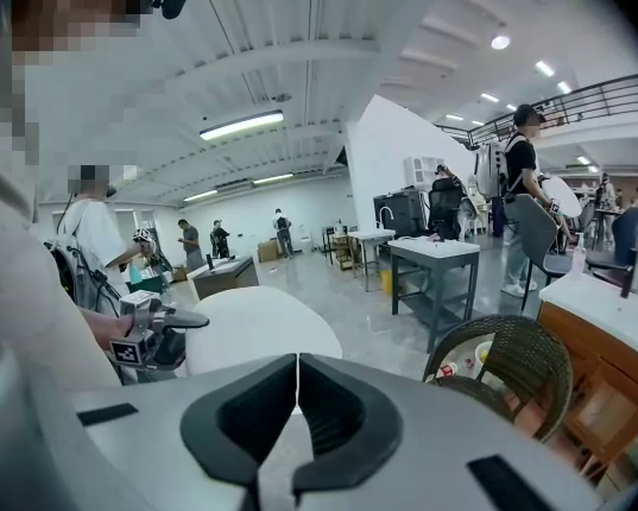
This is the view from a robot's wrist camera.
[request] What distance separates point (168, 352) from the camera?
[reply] Approximately 23.6cm.
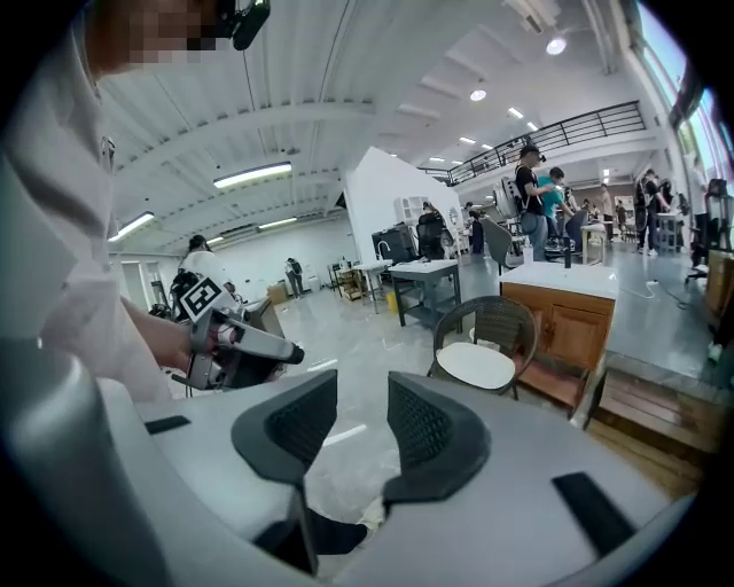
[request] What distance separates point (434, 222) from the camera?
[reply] Approximately 274.1cm.
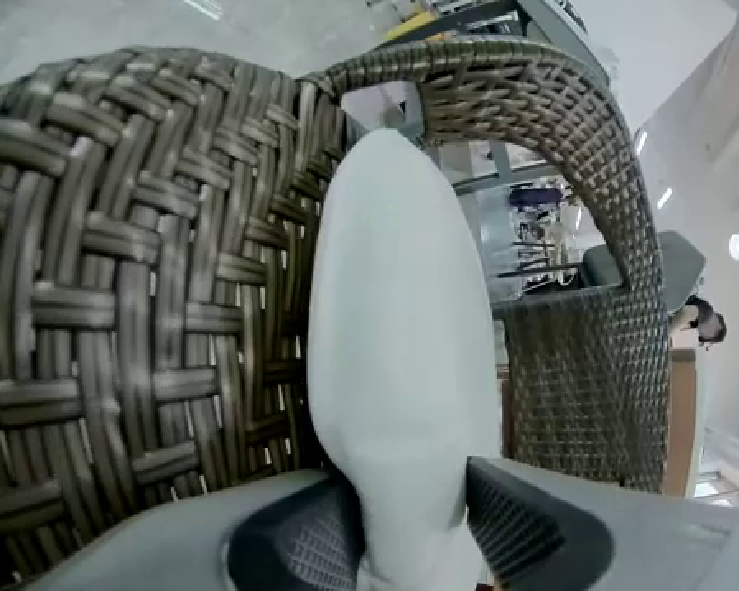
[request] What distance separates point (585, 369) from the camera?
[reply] Approximately 24.2cm.
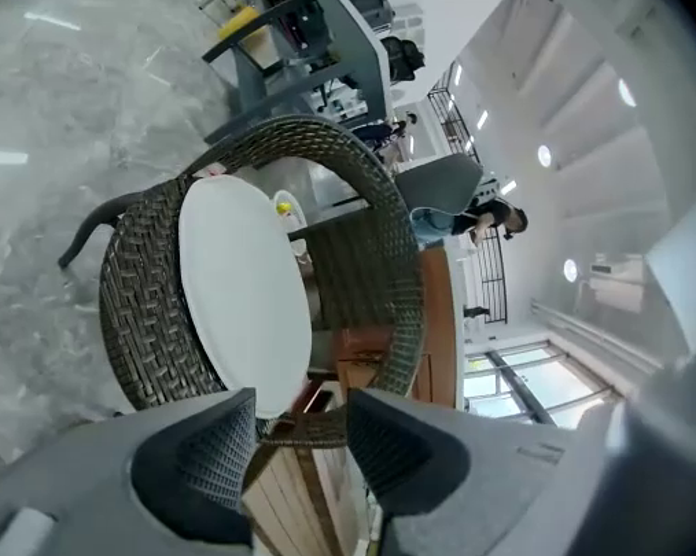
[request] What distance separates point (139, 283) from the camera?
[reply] Approximately 13.4cm.
